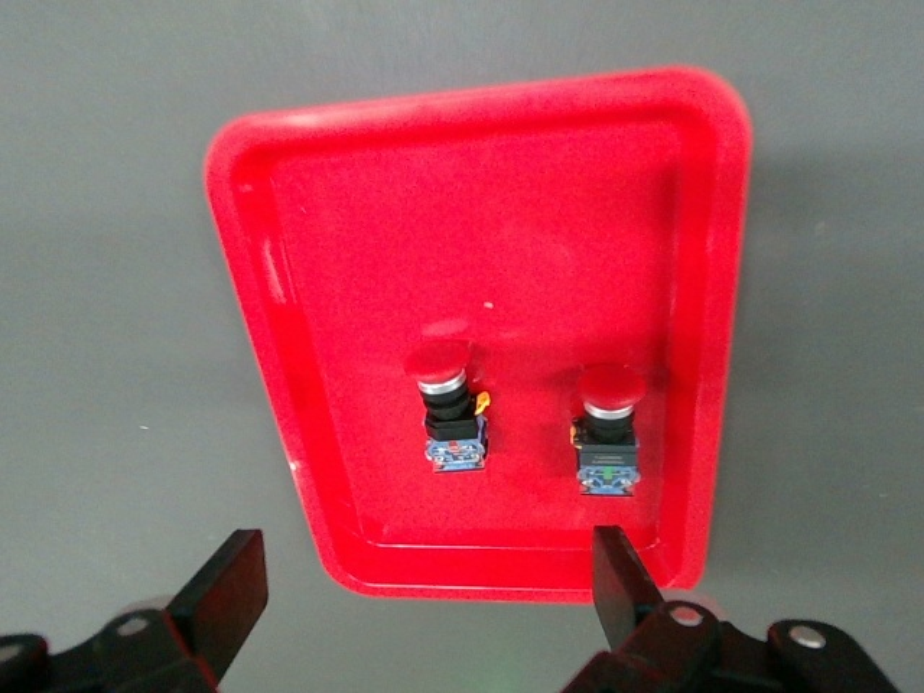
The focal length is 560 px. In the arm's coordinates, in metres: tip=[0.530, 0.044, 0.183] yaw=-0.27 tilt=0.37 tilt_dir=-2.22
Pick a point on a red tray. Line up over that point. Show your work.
Red tray: at (550, 224)
Spot straight below the gripper: (493, 324)
Error right in the picture ≈ 0.032 m
Error up in the picture ≈ 0.060 m
Picture right, in the arm's axes = (cos(yaw), sin(yaw)) = (cos(-0.27), sin(-0.27)) = (0.964, -0.267)
Picture up, in the arm's axes = (-sin(yaw), cos(yaw)) = (0.267, 0.964)
Move = error right * picture right + error up * picture up = 0.032 * (0.964, -0.267) + 0.060 * (0.267, 0.964) = (0.047, 0.049) m
Target = tip + move = (0.530, 0.044) + (0.047, 0.049) = (0.577, 0.093) m
Length of the move = sqrt(0.047^2 + 0.049^2) = 0.068 m
Lined up before moving (within 0.02 m)? 0.068 >= 0.02, so no
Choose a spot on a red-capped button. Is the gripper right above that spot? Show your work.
Red-capped button: at (611, 389)
Spot straight below the gripper: (493, 324)
Error right in the picture ≈ 0.069 m
Error up in the picture ≈ -0.029 m
Picture right, in the arm's axes = (cos(yaw), sin(yaw)) = (cos(-0.27), sin(-0.27)) = (0.964, -0.267)
Picture up, in the arm's axes = (-sin(yaw), cos(yaw)) = (0.267, 0.964)
Move = error right * picture right + error up * picture up = 0.069 * (0.964, -0.267) + (-0.029) * (0.267, 0.964) = (0.059, -0.046) m
Target = tip + move = (0.530, 0.044) + (0.059, -0.046) = (0.589, -0.002) m
Length of the move = sqrt(0.059^2 + (-0.046)^2) = 0.075 m
Lined up (within 0.02 m)? 0.075 >= 0.02, so no
